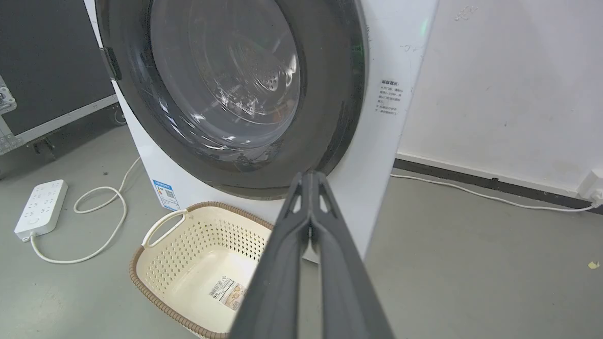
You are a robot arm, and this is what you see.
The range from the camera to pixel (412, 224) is 30.7 in.
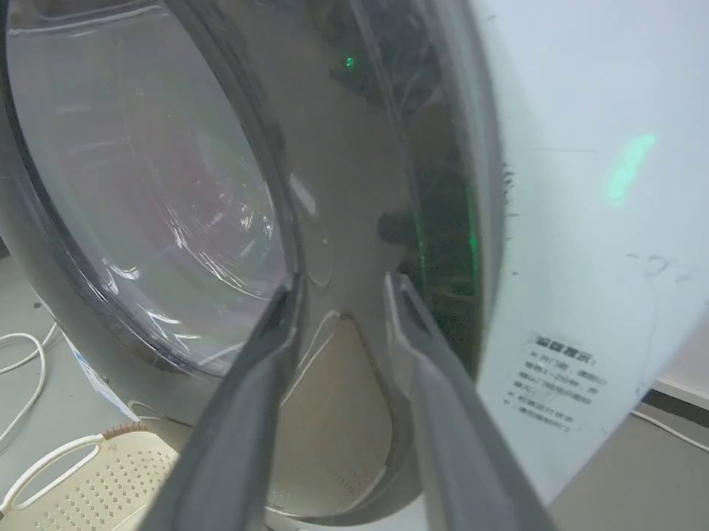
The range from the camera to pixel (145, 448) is 18.2 in.
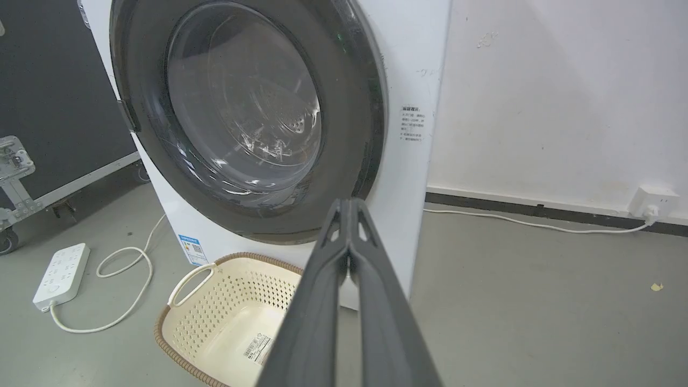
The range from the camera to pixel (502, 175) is 34.4 in.
